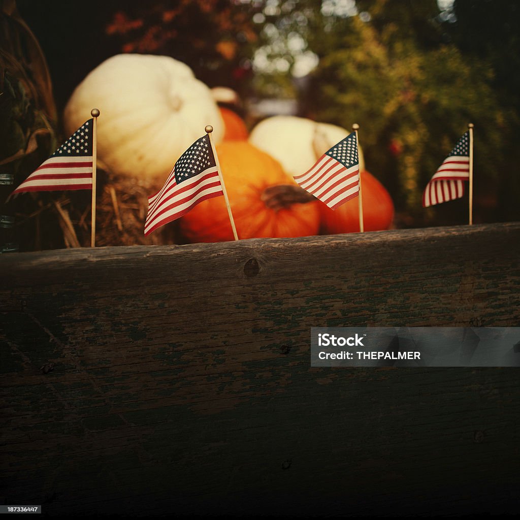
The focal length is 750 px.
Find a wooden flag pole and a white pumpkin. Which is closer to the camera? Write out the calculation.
Wooden flag pole: pixel (94, 155), depth ≈ 111.2 cm
White pumpkin: pixel (144, 113), depth ≈ 132.9 cm
Compare the depths: 111.2 < 132.9
Closer: wooden flag pole
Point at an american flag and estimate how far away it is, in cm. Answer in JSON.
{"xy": [185, 186], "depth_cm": 113.4}
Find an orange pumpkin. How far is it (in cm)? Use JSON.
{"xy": [248, 201], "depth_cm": 131.4}
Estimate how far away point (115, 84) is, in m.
1.304
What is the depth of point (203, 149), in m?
1.144
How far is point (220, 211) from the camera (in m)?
1.308
